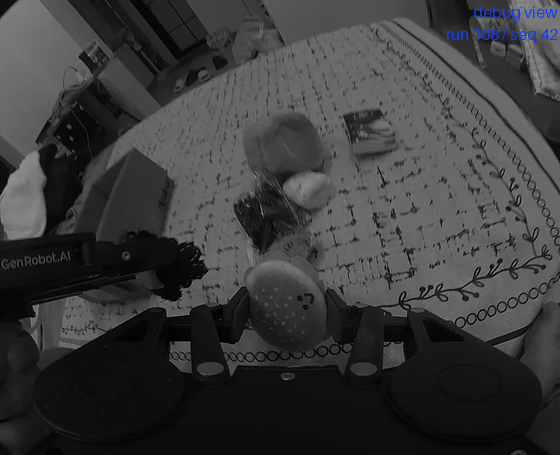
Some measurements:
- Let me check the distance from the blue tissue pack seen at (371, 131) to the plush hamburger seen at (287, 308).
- 223 mm
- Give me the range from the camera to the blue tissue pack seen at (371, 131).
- 262 mm
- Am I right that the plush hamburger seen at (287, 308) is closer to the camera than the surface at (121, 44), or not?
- Yes
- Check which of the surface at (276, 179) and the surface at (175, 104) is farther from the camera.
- The surface at (175, 104)
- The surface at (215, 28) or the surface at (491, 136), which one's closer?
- The surface at (491, 136)
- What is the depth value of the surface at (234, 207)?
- 271 mm
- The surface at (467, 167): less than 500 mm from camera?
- Yes
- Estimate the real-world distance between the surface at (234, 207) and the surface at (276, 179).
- 53 mm
